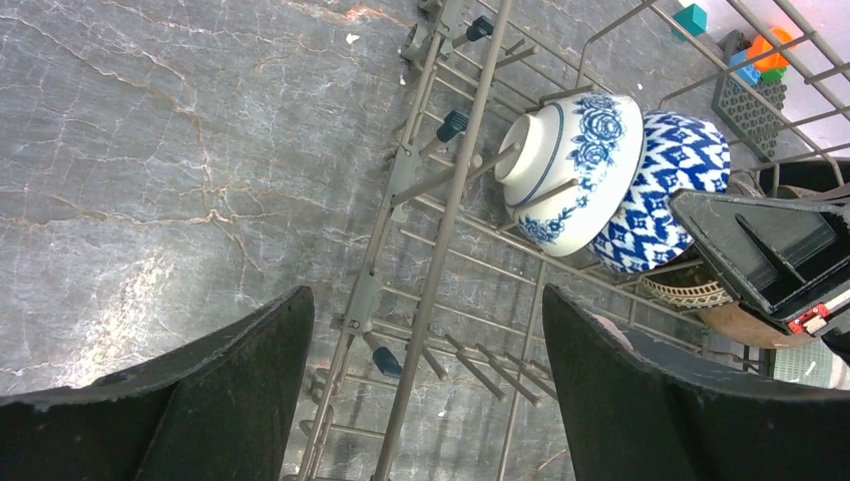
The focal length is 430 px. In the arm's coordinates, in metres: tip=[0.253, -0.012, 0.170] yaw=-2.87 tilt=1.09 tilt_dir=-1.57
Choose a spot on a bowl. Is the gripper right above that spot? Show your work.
Bowl: at (579, 139)
Going straight down, the gripper lands at: (317, 300)
Error right in the picture ~ 0.125 m
Error up in the picture ~ 0.093 m
Picture right, in the arm's axes = (cos(yaw), sin(yaw)) = (cos(-2.87), sin(-2.87)) = (-0.963, -0.268)
Picture up, in the arm's axes = (-sin(yaw), cos(yaw)) = (0.268, -0.963)
Move = error right * picture right + error up * picture up = 0.125 * (-0.963, -0.268) + 0.093 * (0.268, -0.963) = (-0.095, -0.123) m
Goal = tip + move = (0.253, -0.012) + (-0.095, -0.123) = (0.158, -0.135) m
Distance to move = sqrt((-0.095)**2 + (-0.123)**2) = 0.155 m
Lined up (within 0.02 m)? 0.155 >= 0.02, so no
